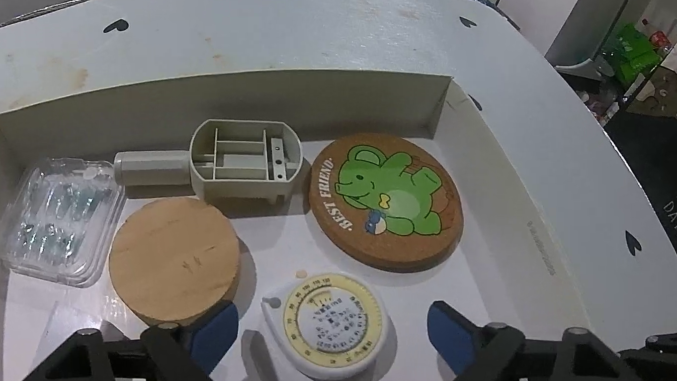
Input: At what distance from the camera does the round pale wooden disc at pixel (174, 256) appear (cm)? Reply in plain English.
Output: From the lens, the round pale wooden disc at pixel (174, 256) is about 16.5 cm away.
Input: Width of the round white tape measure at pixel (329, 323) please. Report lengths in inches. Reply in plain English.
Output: The round white tape measure at pixel (329, 323) is roughly 2.0 in across.
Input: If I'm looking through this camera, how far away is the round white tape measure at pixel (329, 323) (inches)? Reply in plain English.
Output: The round white tape measure at pixel (329, 323) is at a depth of 6.3 in.
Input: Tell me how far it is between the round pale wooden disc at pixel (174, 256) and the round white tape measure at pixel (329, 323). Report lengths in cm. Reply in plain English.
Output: The distance separating the round pale wooden disc at pixel (174, 256) and the round white tape measure at pixel (329, 323) is roughly 7.9 cm.
